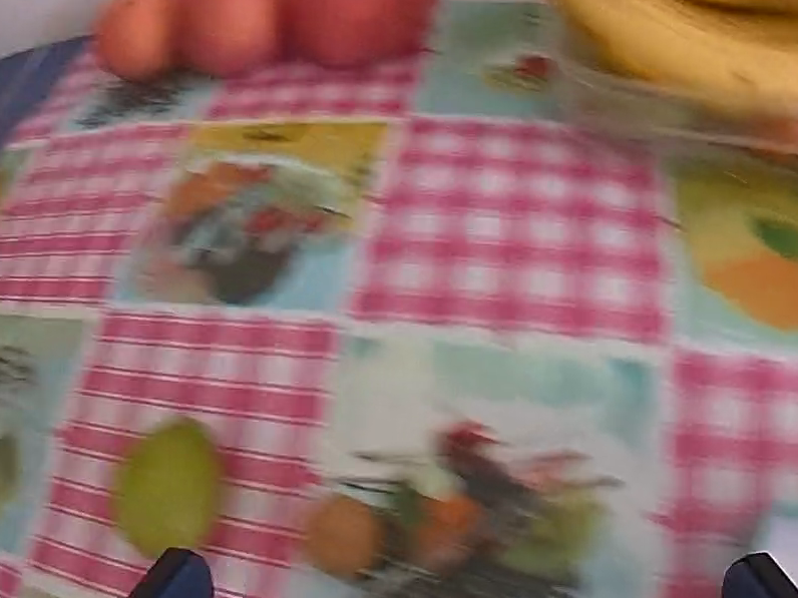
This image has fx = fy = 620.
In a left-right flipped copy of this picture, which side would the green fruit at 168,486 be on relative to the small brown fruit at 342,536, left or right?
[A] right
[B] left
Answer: [A]
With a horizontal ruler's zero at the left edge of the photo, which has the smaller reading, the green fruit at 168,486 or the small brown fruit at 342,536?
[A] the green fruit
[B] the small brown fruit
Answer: [A]
